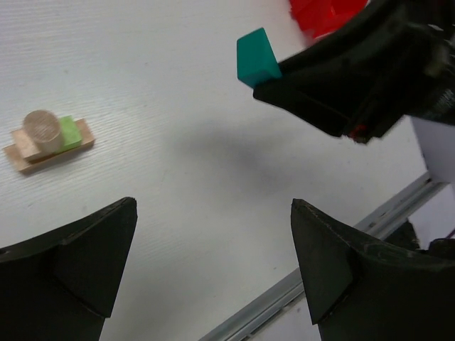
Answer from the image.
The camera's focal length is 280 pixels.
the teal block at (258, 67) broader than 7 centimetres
Nope.
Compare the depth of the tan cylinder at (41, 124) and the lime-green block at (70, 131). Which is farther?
The lime-green block.
